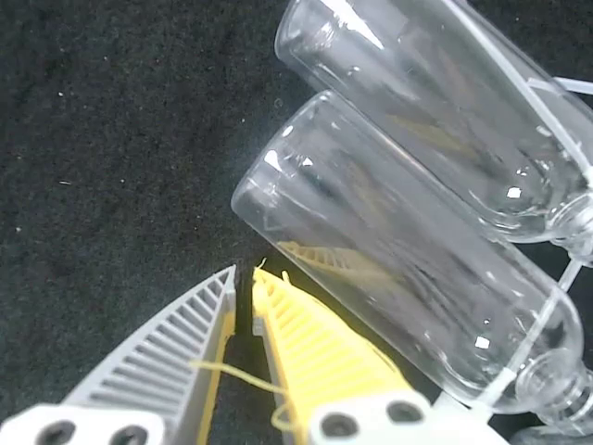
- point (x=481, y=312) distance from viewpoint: 12.6 cm
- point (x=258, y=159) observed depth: 13.9 cm
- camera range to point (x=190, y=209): 13.9 cm
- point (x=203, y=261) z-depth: 13.8 cm
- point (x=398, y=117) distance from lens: 13.4 cm
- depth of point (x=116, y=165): 14.0 cm
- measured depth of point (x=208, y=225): 13.9 cm
